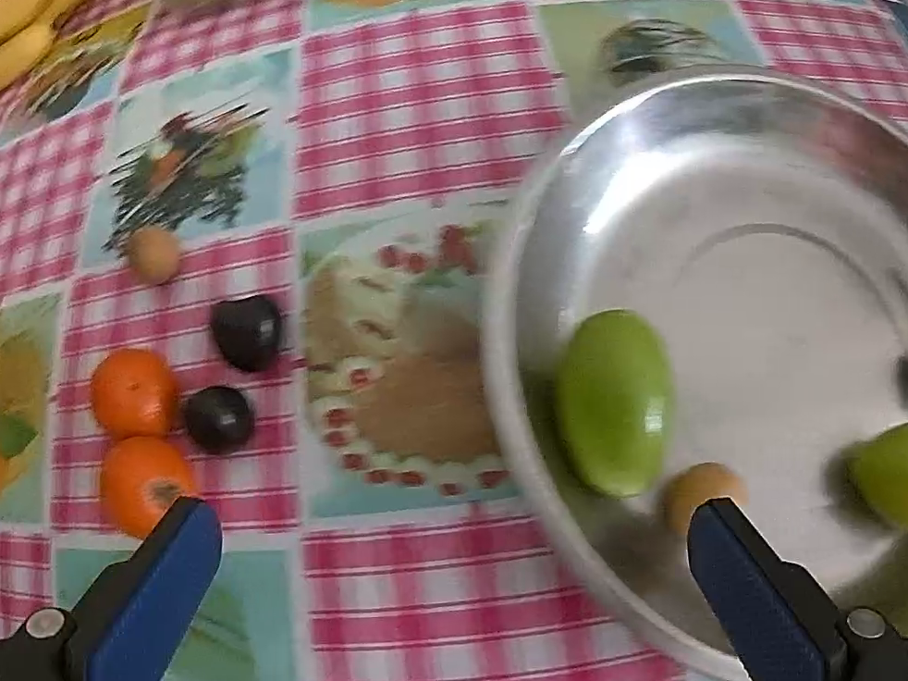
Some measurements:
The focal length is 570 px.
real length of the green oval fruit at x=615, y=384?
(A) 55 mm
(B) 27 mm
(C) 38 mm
A

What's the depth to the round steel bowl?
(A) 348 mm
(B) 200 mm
B

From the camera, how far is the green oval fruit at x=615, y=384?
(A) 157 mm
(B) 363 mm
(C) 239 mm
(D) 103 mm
A

